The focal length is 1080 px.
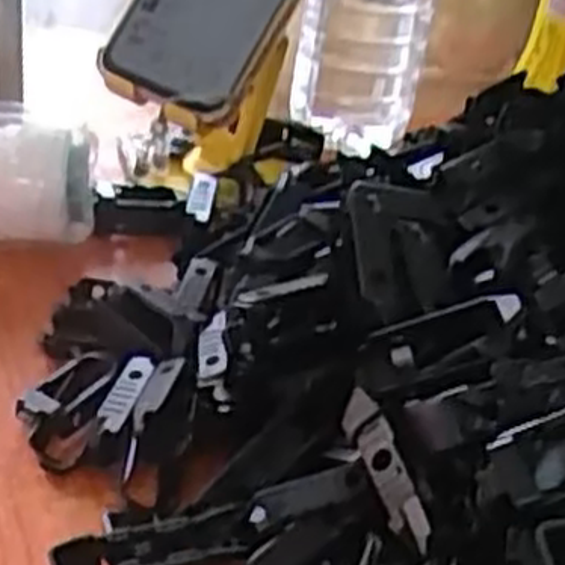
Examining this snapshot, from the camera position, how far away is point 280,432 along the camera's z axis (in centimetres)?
38.7

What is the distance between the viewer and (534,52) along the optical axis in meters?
0.646

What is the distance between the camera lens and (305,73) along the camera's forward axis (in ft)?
2.046

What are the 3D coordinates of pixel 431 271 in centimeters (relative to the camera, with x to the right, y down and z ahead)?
(5.4, -0.4, 40.7)

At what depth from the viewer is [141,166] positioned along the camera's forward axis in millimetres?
542

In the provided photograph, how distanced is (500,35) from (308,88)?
191mm

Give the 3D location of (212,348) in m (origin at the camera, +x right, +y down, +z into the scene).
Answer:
(-0.026, 0.025, 0.403)

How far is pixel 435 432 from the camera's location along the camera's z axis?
334mm

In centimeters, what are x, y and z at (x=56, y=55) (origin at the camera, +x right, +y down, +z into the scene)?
(-26.3, -26.5, 124.2)

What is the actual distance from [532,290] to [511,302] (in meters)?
0.012

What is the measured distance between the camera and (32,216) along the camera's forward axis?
492 millimetres

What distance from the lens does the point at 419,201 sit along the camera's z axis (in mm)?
435

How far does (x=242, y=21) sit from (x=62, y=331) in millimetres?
173

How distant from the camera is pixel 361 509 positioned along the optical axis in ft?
1.128

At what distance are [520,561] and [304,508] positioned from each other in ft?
0.242

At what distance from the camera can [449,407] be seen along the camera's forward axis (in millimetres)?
334

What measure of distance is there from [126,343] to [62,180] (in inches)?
3.66
